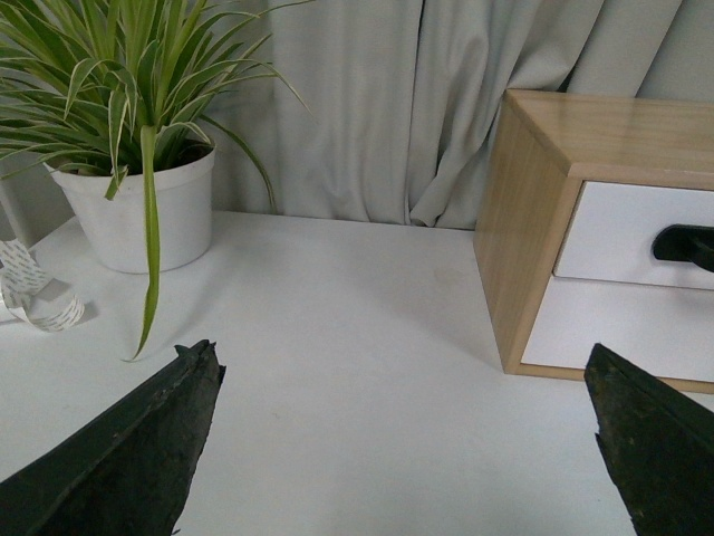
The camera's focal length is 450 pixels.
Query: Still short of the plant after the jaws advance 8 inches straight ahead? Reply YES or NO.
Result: YES
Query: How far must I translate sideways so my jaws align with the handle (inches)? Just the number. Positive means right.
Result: 8.6
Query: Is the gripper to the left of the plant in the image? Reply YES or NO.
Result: NO
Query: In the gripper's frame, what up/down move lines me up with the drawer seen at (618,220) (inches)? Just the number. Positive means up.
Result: -2.3
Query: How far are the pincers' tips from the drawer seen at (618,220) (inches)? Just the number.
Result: 11.1
